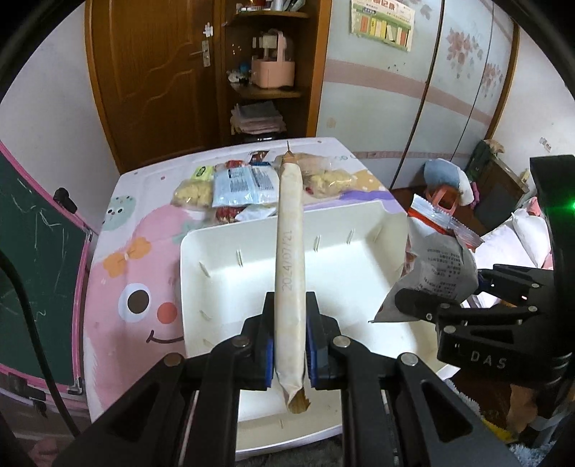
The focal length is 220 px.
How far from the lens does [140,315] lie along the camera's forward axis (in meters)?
0.265

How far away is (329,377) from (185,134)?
1684mm

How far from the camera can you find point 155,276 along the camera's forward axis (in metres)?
0.308

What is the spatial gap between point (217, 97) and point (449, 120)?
170.9 cm

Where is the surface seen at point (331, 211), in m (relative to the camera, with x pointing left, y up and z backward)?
(-0.063, 0.043, -0.298)

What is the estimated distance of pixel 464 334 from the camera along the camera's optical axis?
0.240 ft

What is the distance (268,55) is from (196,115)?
66.1cm

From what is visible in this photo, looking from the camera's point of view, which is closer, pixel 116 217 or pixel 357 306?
pixel 357 306

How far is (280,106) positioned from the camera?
1.153m

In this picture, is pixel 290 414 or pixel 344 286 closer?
pixel 290 414

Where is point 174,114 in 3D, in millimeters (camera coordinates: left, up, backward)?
(760, 880, -1178)

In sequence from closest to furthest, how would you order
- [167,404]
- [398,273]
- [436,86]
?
[167,404]
[398,273]
[436,86]

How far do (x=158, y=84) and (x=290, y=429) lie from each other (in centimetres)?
166.3

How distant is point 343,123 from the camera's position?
1.009 metres

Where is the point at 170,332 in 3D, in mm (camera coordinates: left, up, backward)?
(158, -122, -257)

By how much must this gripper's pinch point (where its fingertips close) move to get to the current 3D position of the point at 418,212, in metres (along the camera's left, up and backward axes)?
(-0.093, 0.056, -0.003)

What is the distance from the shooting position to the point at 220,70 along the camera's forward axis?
1.050 metres

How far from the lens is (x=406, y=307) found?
13.9 cm

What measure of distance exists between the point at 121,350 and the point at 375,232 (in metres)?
0.448

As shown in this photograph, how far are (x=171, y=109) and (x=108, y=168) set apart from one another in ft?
1.984

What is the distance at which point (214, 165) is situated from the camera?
1.643 ft

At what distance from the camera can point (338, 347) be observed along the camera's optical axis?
72mm

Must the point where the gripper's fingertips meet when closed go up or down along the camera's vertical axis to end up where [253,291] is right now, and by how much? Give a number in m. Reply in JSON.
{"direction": "down", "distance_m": 0.033}

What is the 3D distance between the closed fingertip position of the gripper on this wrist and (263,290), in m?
0.180

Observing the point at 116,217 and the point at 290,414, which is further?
the point at 116,217

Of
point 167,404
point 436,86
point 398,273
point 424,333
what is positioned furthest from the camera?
point 436,86

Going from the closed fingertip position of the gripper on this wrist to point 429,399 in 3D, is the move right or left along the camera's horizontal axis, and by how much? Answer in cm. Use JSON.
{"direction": "right", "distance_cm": 4.4}
